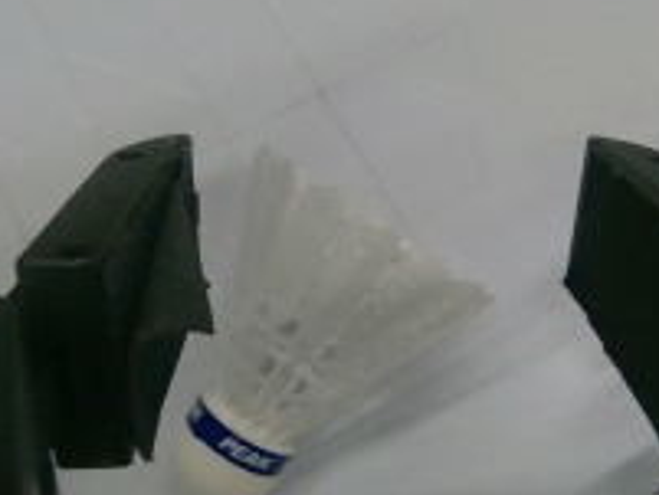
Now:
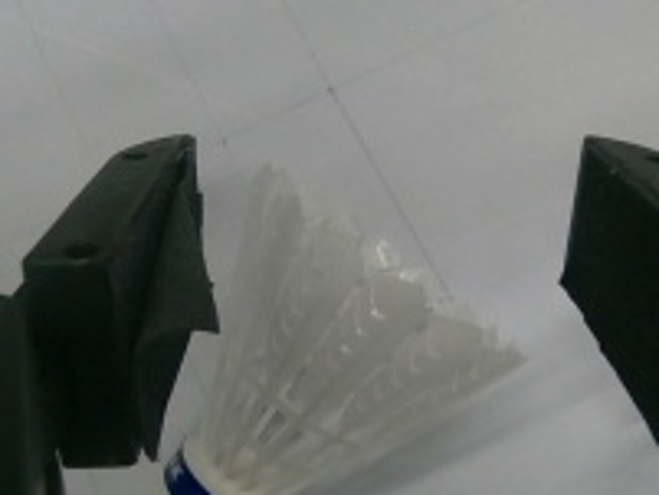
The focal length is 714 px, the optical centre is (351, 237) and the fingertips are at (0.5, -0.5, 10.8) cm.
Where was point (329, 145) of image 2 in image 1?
[320, 140]
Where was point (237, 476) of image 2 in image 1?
[250, 415]
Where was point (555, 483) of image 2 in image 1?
[536, 424]
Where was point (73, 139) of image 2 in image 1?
[97, 145]
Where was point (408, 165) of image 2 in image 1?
[390, 152]
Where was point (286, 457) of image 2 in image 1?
[292, 392]
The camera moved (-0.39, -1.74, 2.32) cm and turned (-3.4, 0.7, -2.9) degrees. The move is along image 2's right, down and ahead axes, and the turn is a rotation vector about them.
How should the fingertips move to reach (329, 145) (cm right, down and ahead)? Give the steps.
Match in image 1: (320, 140)
Lens distortion: small
With the camera's turn undone = (320, 140) rotated by (3.4, -0.7, 2.9) degrees = (317, 95)
Shift in y = 95 − 145 = -50 px
Pixels from centre = 95 − 237 = -142 px
Depth = (focal length × move down − pixels from centre × move ahead) ÷ shift = (714 × (-1.74) − (-142) × 2.32) ÷ (-50) = (-1242.36 − (-329.44)) ÷ (-50) = -912.92 ÷ (-50) = 18.3 cm
Right of the camera = (x − centre x) × depth ÷ focal length = (329 − 351) × 18.3 ÷ 714 = -0.6 cm
Down from the camera = (y − centre y) × depth ÷ focal length = (145 − 237) × 18.3 ÷ 714 = -2.4 cm
Offset = (right, down, depth) − fingertips = (-0.6, -2.4, 18.3) − (0.5, -0.5, 10.8) = (-1.1, -1.9, 7.5) cm
Is that point where the fingertips would close? no
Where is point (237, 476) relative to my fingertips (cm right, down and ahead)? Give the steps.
Match in image 1: (250, 415)
Lens distortion: small
With the camera's turn undone = (250, 415) rotated by (3.4, -0.7, 2.9) degrees = (235, 365)
Shift in y = 365 − 476 = -111 px
Pixels from centre = 365 − 237 = 128 px
Depth = (focal length × move down − pixels from centre × move ahead) ÷ shift = (714 × (-1.74) − 128 × 2.32) ÷ (-111) = (-1242.36 − 296.96) ÷ (-111) = -1539.32 ÷ (-111) = 13.9 cm
Right of the camera = (x − centre x) × depth ÷ focal length = (237 − 351) × 13.9 ÷ 714 = -2.2 cm
Down from the camera = (y − centre y) × depth ÷ focal length = (476 − 237) × 13.9 ÷ 714 = 4.7 cm
Offset = (right, down, depth) − fingertips = (-2.2, 4.7, 13.9) − (0.5, -0.5, 10.8) = (-2.7, 5.2, 3.1) cm
Is that point where the fingertips would close? no
